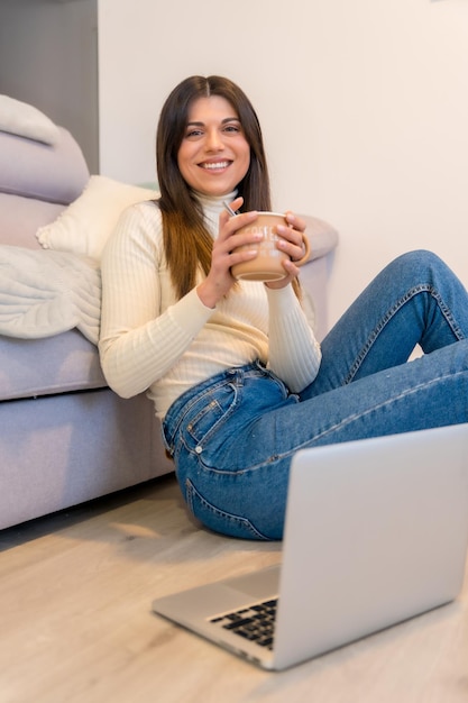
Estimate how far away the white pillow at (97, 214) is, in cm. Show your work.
Edges: (37, 240), (158, 193)
True span ~ 28.0 cm
Span in the image = sqrt((158 - 37)**2 + (240 - 193)**2) = 130 px
Focal length ~ 800 px
Distance = focal length * true span / span in the image = 800 * 28.0 / 130 = 172.3 cm
